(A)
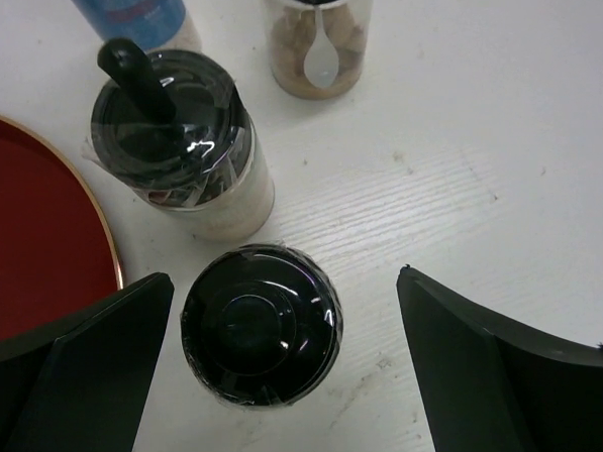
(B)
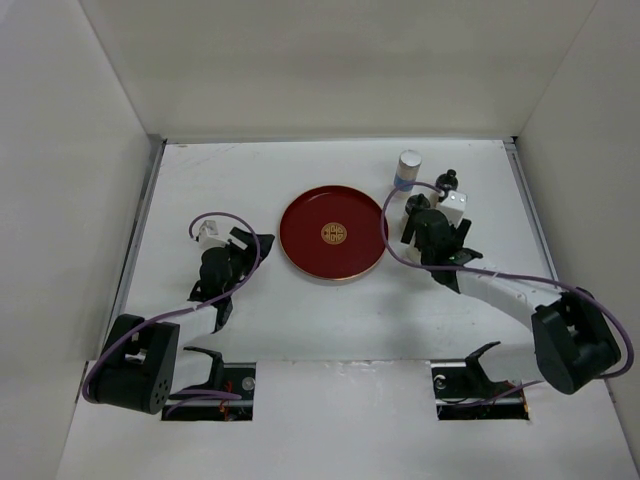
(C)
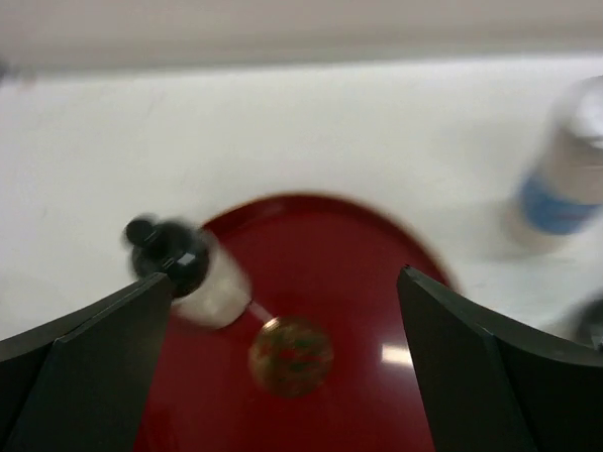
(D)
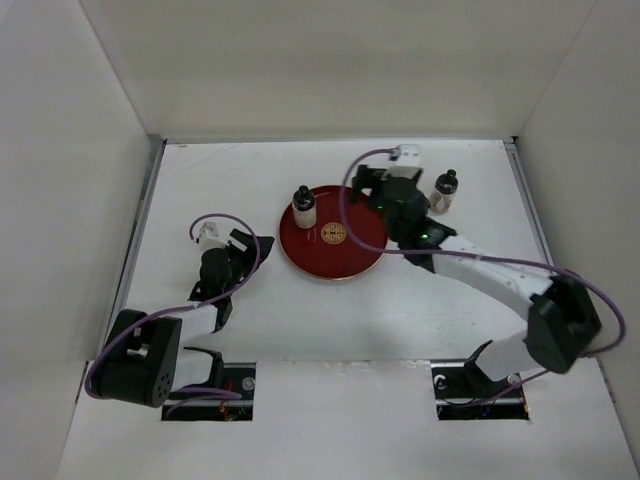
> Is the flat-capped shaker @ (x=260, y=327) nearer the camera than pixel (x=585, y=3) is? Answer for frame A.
Yes
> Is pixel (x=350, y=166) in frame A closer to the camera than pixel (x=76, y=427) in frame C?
No
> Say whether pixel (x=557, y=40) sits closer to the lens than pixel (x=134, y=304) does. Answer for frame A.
No
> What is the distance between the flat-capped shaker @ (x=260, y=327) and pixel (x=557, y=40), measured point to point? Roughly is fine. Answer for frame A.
Around 298 millimeters
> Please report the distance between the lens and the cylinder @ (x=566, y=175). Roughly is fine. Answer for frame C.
Around 253 millimeters
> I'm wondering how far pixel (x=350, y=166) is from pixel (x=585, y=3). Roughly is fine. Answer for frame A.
Around 212 millimeters
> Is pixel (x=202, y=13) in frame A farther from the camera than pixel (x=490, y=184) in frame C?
No
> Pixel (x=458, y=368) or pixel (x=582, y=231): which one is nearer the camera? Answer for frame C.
Pixel (x=458, y=368)
